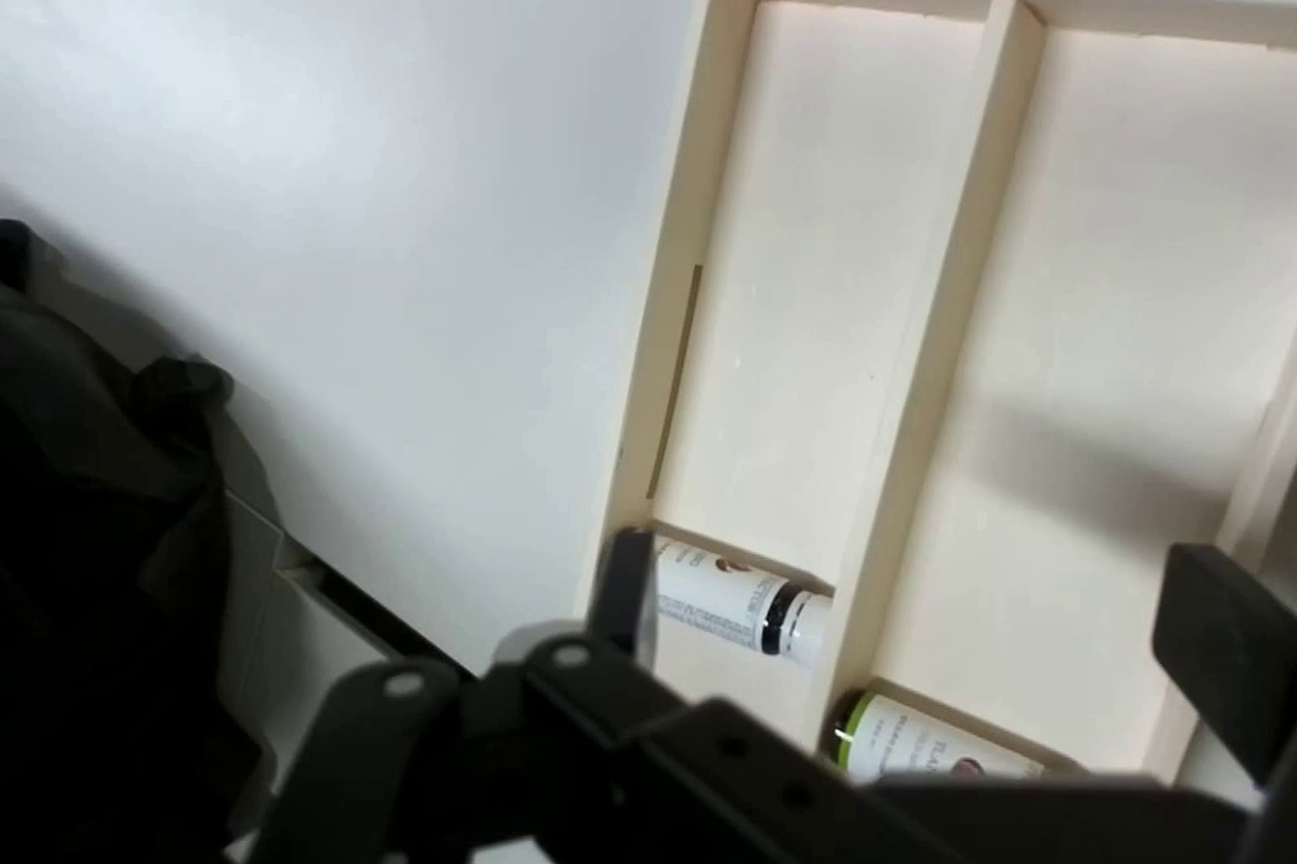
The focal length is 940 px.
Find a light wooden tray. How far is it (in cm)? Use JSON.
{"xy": [1024, 216], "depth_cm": 25.9}
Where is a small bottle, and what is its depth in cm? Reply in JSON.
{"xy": [735, 600], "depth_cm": 28.7}
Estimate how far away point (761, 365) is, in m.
0.299
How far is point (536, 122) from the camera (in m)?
0.333
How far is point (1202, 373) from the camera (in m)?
0.243
